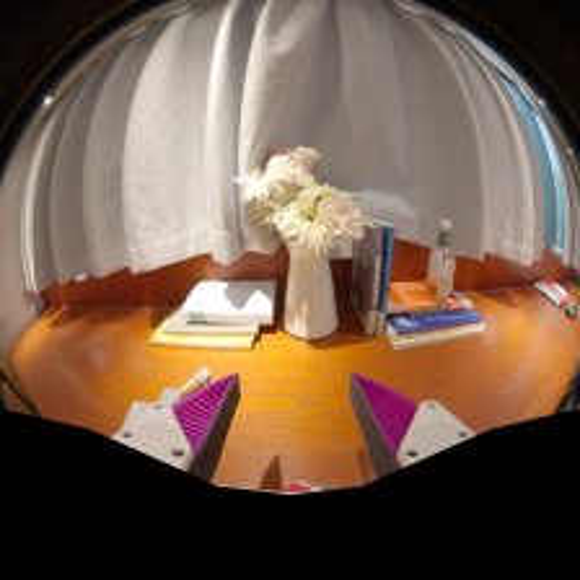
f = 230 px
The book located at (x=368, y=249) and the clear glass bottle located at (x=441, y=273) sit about 208mm from each other.
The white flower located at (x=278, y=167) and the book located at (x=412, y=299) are 432mm apart.
